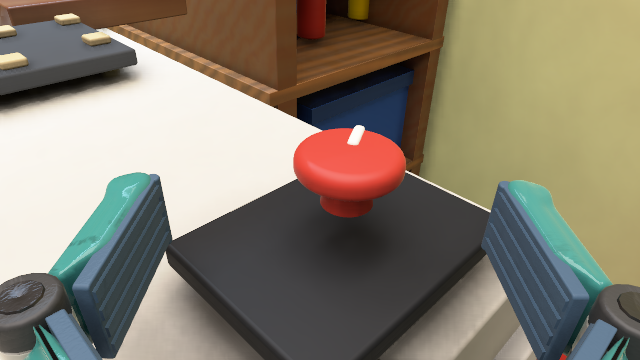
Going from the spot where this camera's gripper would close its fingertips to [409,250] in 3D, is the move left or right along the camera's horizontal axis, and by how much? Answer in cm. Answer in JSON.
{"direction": "right", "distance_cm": 2.8}

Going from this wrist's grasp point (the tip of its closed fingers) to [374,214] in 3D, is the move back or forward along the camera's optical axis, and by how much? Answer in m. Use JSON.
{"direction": "forward", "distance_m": 0.033}

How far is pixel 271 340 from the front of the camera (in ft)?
0.40

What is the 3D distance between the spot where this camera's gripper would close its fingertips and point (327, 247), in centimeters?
2.2

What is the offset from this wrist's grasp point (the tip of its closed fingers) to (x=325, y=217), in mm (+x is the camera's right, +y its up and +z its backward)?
(0, -5, -31)

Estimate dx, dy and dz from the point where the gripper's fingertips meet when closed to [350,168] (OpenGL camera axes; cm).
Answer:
(0.7, 1.2, 0.3)

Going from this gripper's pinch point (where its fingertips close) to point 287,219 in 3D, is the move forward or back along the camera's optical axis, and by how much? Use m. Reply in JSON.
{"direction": "forward", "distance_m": 0.029}

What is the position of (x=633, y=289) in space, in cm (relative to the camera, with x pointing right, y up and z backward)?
(6.5, -2.3, -9.3)

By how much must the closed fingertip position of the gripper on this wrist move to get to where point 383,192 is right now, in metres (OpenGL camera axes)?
(0.016, 0.005, 0.003)

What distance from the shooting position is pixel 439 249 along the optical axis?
154mm

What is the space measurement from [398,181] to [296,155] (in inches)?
1.28

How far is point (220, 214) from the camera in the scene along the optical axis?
0.20m

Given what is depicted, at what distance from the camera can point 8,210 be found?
19.8cm

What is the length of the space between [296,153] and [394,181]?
0.03m

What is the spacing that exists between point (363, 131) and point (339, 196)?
0.03 metres

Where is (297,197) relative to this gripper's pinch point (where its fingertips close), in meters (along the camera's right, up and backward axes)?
(-0.011, 0.002, -0.041)

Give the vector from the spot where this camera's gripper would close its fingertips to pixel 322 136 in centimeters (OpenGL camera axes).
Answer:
(-0.2, 2.3, -1.4)

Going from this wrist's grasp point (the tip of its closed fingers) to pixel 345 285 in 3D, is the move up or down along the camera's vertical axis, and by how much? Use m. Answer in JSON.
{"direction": "down", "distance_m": 0.024}

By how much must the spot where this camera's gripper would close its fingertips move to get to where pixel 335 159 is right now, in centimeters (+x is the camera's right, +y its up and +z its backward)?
(0.2, 1.5, -0.1)

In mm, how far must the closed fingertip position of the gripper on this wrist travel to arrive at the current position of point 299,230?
28
